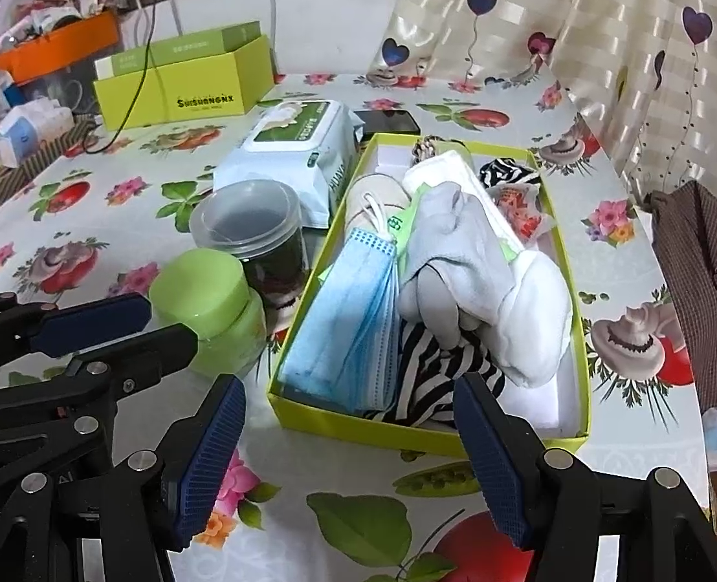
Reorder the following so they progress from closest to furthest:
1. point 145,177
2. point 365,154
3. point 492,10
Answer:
point 365,154 < point 145,177 < point 492,10

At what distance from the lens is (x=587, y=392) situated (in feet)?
0.539

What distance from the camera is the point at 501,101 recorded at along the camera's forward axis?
1.697 feet

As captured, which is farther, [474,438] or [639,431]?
[639,431]

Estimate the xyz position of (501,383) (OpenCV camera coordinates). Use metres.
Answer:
(0.074, 0.048, 0.194)

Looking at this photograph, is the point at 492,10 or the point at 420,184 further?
the point at 492,10

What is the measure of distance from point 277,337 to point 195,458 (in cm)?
16.1

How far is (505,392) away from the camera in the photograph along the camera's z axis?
0.664ft

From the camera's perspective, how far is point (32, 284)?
0.280 m

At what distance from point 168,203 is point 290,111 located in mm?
150

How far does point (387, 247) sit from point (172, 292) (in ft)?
0.365

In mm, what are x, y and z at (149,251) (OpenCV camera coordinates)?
(-177, -33, 303)

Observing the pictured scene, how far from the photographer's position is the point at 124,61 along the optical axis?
451 mm

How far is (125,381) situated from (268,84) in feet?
1.977

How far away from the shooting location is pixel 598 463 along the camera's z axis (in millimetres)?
170

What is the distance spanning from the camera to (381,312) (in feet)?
0.626

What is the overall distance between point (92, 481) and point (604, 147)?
717mm

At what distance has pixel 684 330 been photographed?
1.310 ft

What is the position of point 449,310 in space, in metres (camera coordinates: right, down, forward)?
(0.040, 0.009, 0.173)

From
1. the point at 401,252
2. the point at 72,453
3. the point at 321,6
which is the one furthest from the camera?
the point at 321,6

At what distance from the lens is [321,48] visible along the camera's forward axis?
0.589 m

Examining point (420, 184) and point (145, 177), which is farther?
point (145, 177)

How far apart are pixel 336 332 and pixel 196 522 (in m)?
0.118
